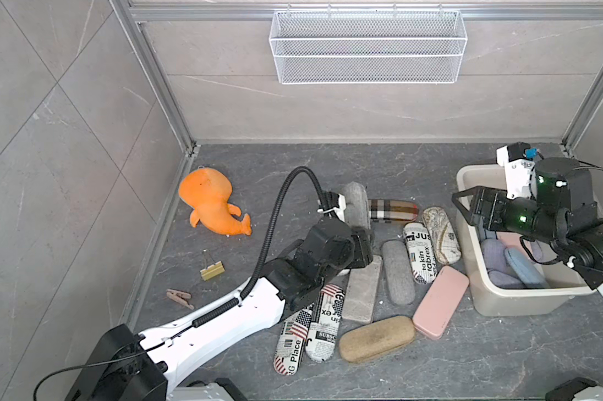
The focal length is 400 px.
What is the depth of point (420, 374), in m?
0.817
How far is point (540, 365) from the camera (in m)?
0.829
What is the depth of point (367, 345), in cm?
81.9
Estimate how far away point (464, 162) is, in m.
1.185
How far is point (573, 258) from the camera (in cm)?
50.7
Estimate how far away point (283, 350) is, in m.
0.819
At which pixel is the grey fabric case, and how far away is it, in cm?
(400, 283), 90.4 cm
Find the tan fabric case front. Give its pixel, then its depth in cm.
(354, 343), 82.5 cm
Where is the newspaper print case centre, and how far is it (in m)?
(425, 266), 0.933 m
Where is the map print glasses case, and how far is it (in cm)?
(446, 244), 97.0 cm
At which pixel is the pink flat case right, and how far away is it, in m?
(444, 294), 0.902 m
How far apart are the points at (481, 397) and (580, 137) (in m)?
0.837
